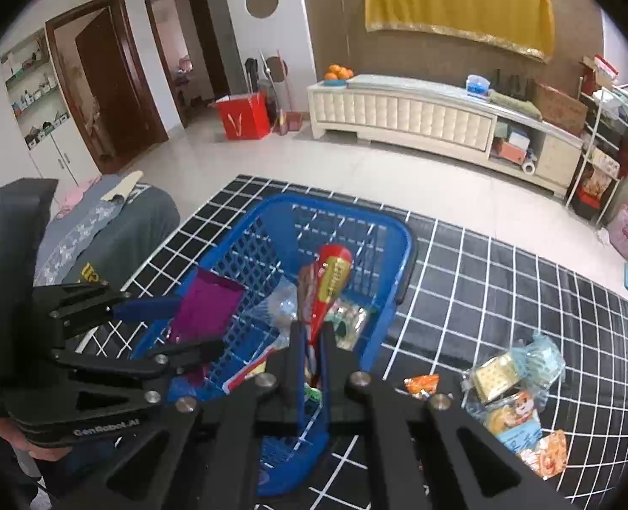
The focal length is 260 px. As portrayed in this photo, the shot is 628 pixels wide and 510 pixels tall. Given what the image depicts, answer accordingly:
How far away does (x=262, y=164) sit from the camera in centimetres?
150.0

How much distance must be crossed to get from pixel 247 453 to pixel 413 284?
1.046 ft

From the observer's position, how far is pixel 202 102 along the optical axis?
10.125ft

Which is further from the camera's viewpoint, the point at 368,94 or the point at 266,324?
the point at 368,94

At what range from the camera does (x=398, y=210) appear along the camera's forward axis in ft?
1.408

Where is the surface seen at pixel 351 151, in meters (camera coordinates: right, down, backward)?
(0.224, -0.617, -1.458)

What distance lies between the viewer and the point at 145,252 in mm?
646

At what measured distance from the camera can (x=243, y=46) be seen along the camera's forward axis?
5.007 ft

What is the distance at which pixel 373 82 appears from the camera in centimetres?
121.5

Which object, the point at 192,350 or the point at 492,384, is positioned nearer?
the point at 192,350

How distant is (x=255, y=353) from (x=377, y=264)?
0.178m

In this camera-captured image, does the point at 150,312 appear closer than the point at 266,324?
Yes

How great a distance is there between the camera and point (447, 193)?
3.686ft

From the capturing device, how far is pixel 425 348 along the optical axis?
0.881 feet

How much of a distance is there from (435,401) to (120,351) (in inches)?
16.63

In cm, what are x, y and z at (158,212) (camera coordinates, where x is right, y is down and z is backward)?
(-46.4, -13.0, -67.5)

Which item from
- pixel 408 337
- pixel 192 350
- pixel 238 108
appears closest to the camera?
pixel 192 350

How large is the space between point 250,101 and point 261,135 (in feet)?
0.963

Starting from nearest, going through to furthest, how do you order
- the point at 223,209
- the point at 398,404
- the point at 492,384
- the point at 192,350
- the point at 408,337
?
the point at 398,404
the point at 192,350
the point at 492,384
the point at 408,337
the point at 223,209

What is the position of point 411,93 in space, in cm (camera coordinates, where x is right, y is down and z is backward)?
(52.0, -86.2, -112.1)

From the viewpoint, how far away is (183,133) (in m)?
2.370

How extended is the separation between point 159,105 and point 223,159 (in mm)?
1395

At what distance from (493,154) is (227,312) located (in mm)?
1588
